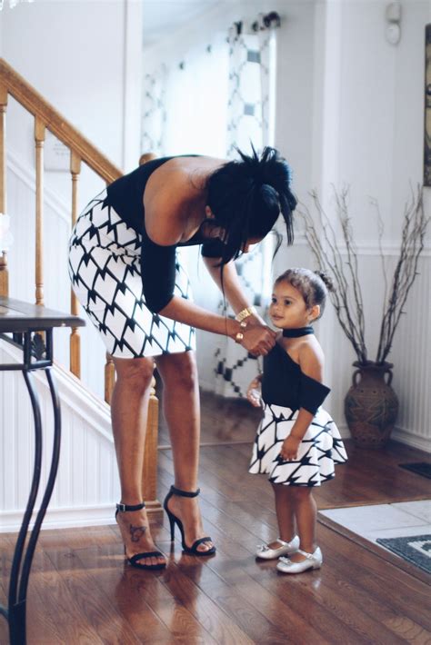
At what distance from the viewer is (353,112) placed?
4344 millimetres

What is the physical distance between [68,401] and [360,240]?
215 cm

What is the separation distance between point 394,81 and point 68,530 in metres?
2.89

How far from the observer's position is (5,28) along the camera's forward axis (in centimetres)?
407

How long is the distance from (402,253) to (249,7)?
6.67 ft

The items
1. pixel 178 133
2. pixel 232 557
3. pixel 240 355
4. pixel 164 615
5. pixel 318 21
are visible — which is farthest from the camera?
pixel 178 133

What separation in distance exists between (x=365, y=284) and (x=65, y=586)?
2.61 meters

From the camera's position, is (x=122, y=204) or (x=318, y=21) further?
(x=318, y=21)

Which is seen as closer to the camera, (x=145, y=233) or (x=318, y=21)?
(x=145, y=233)

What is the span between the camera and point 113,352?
2391 millimetres

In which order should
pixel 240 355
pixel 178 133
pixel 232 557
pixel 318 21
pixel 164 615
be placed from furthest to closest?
1. pixel 178 133
2. pixel 240 355
3. pixel 318 21
4. pixel 232 557
5. pixel 164 615

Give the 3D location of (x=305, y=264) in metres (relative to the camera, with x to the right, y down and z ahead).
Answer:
(0.49, -0.31, 4.64)

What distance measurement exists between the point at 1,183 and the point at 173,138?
3908mm

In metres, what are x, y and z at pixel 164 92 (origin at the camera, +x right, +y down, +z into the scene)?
(-0.40, -1.78, 6.59)

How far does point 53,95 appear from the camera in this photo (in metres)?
4.14

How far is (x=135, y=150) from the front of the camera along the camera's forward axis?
4.26 m

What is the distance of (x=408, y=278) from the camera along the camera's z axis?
4238 mm

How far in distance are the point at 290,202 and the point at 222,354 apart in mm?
3603

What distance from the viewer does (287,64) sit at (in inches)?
189

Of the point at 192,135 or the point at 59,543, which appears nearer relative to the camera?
the point at 59,543

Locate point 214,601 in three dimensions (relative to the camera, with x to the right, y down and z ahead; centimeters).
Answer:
(0, 70, 212)

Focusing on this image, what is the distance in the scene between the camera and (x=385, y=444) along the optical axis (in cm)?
411

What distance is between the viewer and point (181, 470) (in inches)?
97.9
